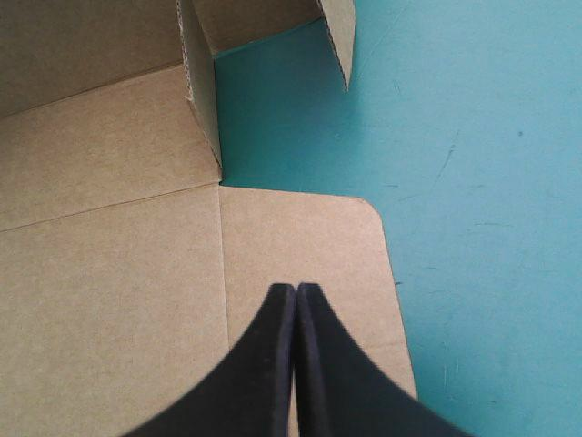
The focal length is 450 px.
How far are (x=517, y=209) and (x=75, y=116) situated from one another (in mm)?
309

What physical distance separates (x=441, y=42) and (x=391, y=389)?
256 millimetres

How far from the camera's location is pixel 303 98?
297 mm

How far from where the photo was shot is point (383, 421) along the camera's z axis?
0.063 m

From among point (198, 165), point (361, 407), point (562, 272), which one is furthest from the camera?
point (198, 165)

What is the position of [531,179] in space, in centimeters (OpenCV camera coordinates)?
(12.9, -0.9, 24.2)

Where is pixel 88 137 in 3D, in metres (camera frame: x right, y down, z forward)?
(-0.149, -0.044, 0.334)

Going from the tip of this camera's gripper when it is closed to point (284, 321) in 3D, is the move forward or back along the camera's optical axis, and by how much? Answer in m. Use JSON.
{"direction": "back", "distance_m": 0.027}

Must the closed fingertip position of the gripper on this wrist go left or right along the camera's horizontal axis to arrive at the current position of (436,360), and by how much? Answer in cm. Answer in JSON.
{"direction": "right", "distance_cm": 7.2}

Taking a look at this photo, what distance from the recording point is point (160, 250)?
28.9cm

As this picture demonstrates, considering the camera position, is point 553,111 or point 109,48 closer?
point 553,111

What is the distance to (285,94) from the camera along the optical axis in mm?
302

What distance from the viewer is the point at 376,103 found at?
0.280 m

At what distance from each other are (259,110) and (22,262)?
196mm

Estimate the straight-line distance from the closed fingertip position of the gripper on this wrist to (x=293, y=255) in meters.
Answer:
0.142

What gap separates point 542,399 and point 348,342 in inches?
6.88

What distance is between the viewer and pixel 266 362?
8.0 cm

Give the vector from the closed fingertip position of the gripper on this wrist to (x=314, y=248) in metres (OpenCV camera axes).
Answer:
(0.013, -0.002, 0.140)

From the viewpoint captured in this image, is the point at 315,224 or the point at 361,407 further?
the point at 315,224

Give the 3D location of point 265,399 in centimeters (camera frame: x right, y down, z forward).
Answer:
(-0.4, 3.1, 6.8)

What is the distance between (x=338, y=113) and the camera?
28.6 cm

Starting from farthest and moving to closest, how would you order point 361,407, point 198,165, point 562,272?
point 198,165
point 562,272
point 361,407

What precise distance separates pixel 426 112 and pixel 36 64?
0.264 m

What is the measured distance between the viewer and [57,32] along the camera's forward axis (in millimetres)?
291

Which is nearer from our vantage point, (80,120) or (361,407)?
(361,407)

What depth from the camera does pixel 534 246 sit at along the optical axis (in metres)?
0.232

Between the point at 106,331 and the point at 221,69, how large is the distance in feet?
0.628
